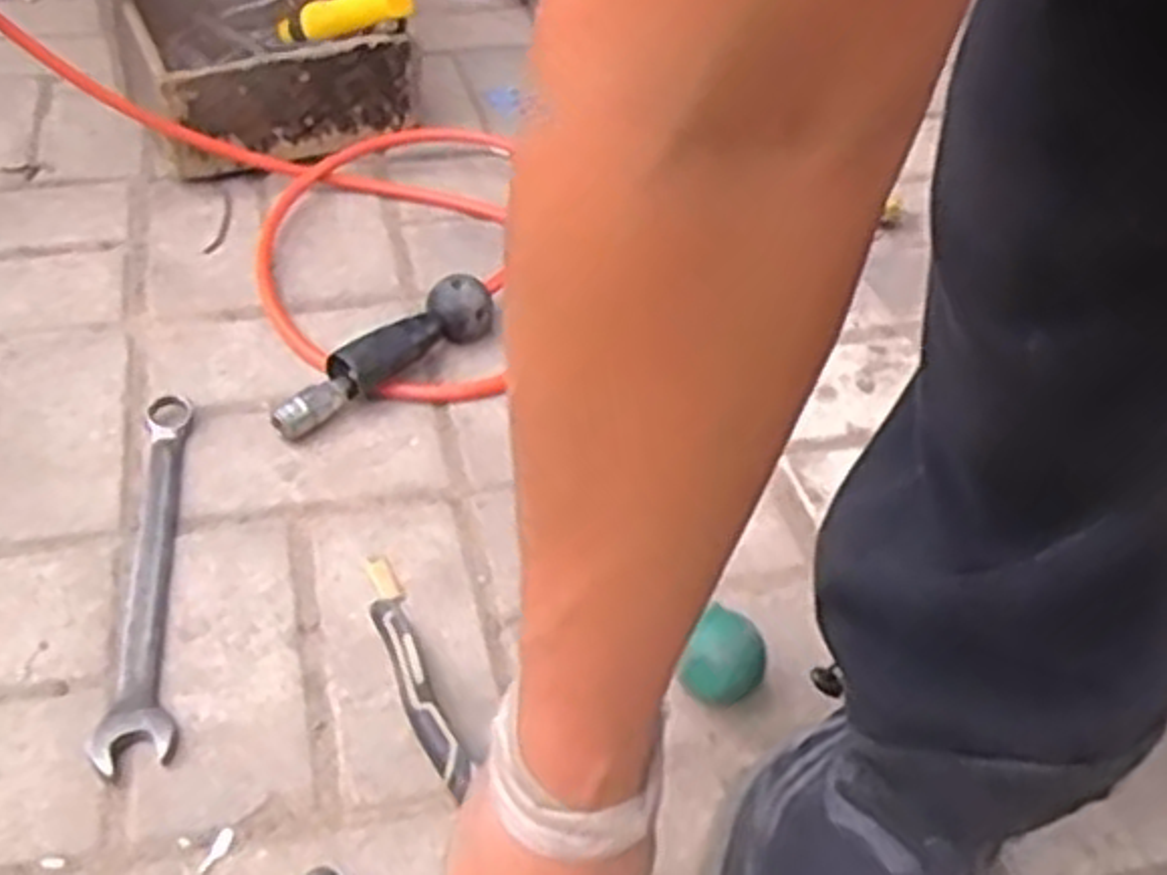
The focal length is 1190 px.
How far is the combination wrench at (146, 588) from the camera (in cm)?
67.7
